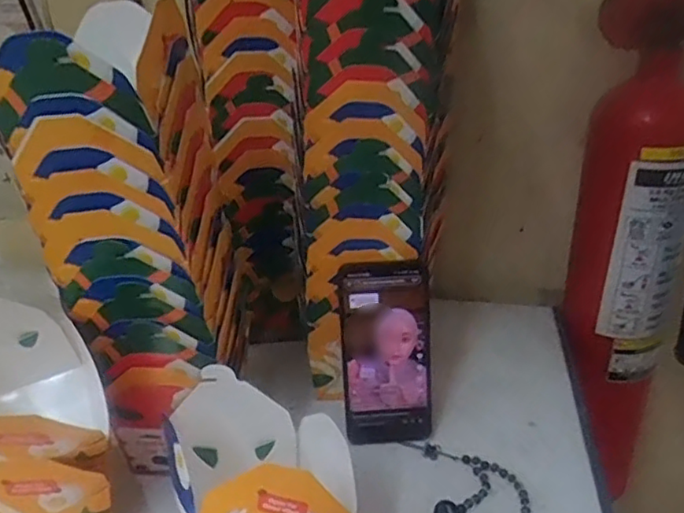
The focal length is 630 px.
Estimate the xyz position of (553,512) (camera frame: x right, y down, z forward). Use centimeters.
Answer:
(16.9, 20.4, 50.0)

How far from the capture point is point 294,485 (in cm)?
39.1

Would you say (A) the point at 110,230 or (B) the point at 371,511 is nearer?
(A) the point at 110,230

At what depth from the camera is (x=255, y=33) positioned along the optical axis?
0.567 meters

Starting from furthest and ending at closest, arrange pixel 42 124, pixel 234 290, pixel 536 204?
pixel 536 204 → pixel 234 290 → pixel 42 124

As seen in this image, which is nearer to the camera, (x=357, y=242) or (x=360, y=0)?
(x=360, y=0)

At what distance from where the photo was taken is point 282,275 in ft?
2.173

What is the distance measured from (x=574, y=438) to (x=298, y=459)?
26.1 centimetres

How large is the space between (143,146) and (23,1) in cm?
49.8

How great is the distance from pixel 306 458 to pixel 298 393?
0.155 m

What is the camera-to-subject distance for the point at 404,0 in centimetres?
43.7

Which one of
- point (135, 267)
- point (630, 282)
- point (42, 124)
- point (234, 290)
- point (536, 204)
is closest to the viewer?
point (42, 124)

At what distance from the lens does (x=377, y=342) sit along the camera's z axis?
1.805 ft

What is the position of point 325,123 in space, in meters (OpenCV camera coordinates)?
(-0.013, -0.105, 0.493)

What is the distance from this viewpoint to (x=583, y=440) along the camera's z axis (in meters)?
0.574

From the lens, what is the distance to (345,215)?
20.76 inches

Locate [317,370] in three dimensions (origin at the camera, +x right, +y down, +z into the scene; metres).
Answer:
(-0.023, 0.110, 0.603)

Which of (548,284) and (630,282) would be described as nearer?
(630,282)

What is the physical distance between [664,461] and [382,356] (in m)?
0.795

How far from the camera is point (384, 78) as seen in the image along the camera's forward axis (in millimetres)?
471

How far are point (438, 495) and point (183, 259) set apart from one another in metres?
0.288

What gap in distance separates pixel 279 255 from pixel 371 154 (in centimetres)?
19.1

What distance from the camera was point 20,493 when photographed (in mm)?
421
